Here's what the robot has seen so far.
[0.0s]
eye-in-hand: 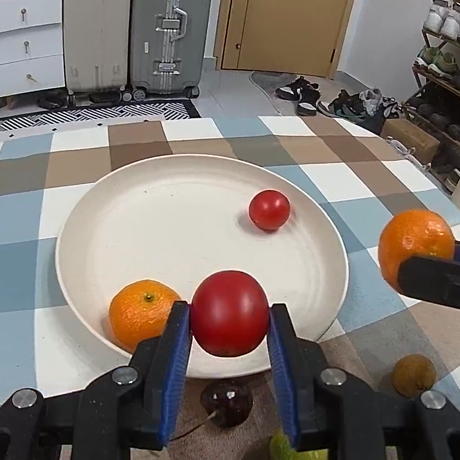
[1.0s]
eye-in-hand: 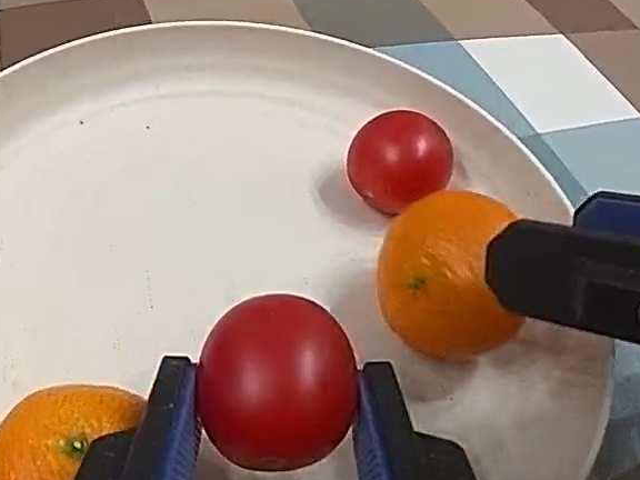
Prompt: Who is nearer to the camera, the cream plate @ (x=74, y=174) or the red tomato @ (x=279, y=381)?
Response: red tomato

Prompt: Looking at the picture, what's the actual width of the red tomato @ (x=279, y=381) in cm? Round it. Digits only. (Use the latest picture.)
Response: 3

